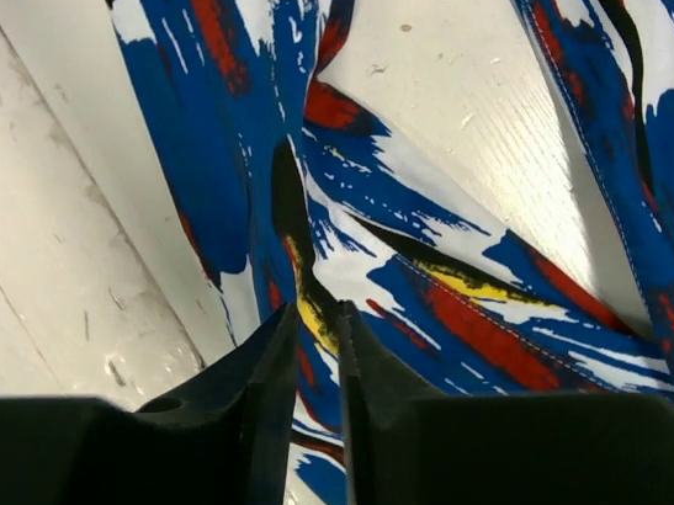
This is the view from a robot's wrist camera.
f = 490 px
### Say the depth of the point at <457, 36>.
0.264 m

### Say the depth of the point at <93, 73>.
0.297 m

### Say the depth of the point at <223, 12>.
0.266 m

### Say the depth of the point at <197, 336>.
0.307 m

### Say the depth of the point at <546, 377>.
0.276 m

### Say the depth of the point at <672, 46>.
0.247 m

